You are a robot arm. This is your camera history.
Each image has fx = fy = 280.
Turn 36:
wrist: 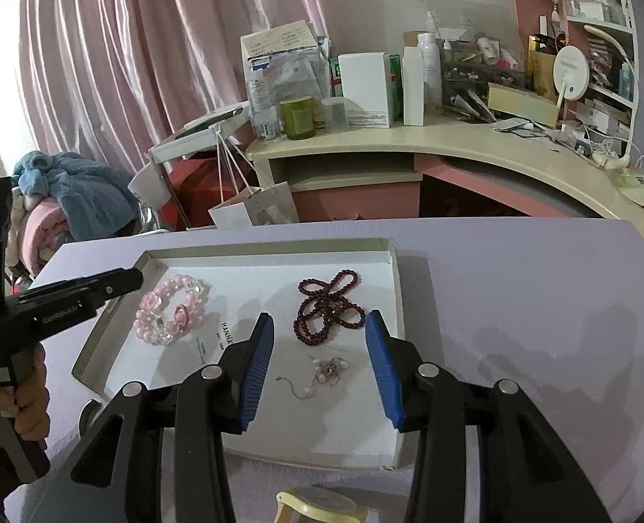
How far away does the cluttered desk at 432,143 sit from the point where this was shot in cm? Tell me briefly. It's 50.7 cm away.
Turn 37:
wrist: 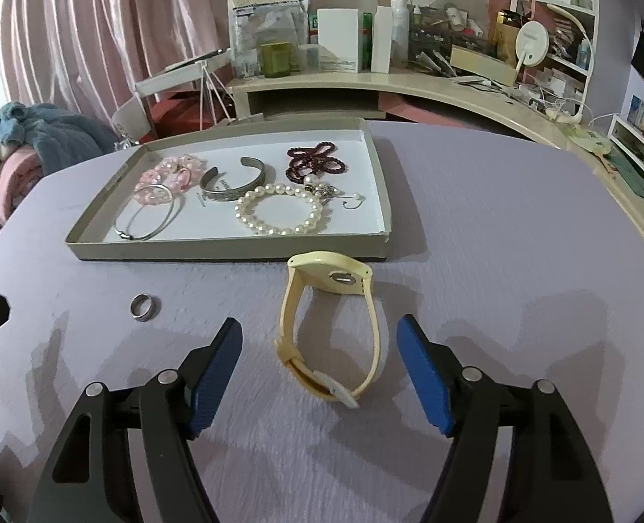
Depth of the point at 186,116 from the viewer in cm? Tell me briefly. Its depth is about 61.7 cm.
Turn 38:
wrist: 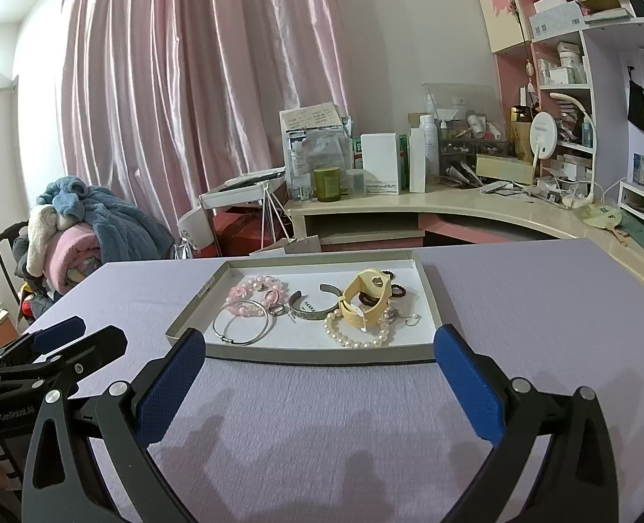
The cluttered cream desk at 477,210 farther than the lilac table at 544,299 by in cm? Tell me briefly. About 35.8 cm further away.
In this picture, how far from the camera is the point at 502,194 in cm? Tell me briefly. About 71.5 cm.
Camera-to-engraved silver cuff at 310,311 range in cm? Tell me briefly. 34.0 cm, roughly.
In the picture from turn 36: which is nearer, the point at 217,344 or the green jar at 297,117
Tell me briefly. The point at 217,344.
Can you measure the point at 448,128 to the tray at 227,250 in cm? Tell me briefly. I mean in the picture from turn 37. It comes to 34.7 cm.
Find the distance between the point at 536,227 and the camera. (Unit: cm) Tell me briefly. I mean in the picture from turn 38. Roughly 51.2 cm from the viewpoint.
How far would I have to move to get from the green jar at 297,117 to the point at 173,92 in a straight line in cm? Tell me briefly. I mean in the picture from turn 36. Just about 60.2 cm.
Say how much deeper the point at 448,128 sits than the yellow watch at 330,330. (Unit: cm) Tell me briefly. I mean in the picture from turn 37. 17.8 cm behind.
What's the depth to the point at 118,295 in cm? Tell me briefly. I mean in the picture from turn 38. 42.7 cm, roughly.
